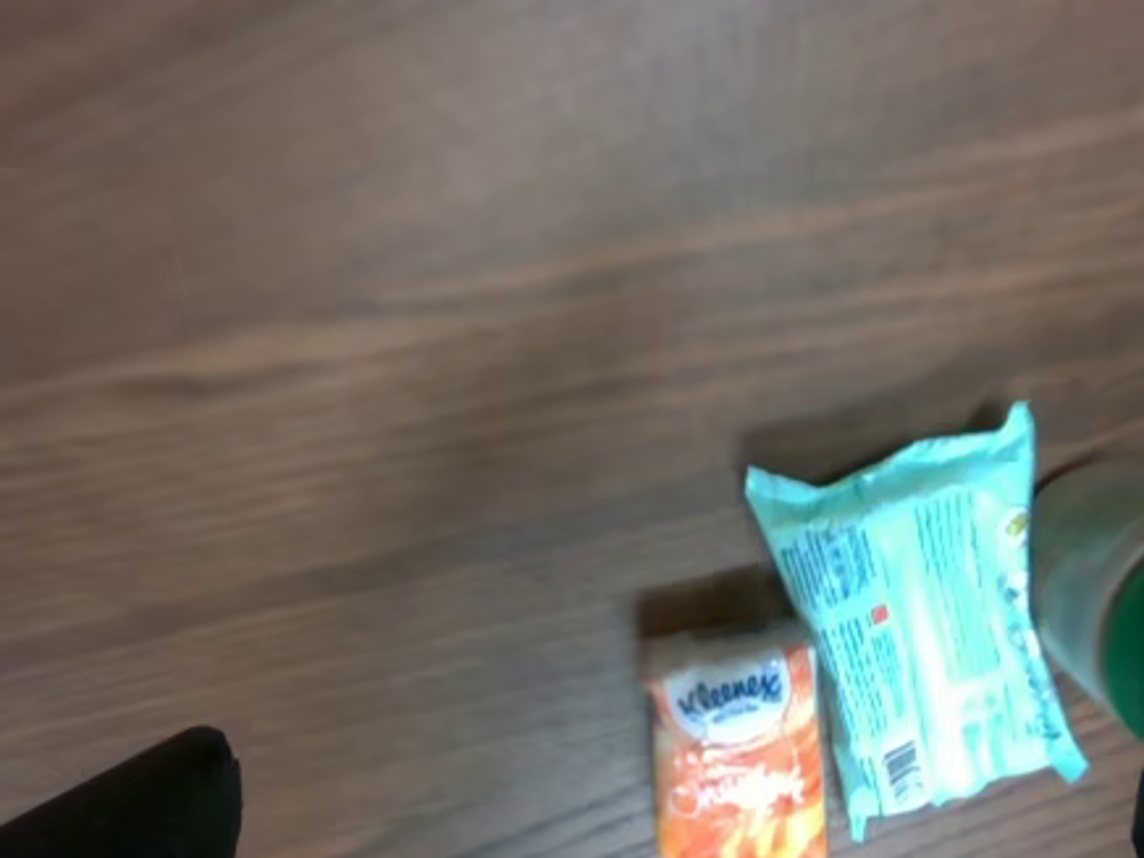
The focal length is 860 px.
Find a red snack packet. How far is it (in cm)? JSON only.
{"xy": [733, 686], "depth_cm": 24.6}
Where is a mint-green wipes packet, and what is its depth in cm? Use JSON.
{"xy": [896, 541], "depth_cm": 23.8}
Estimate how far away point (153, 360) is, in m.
0.239
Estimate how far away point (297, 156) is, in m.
0.227
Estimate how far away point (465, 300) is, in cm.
24.0
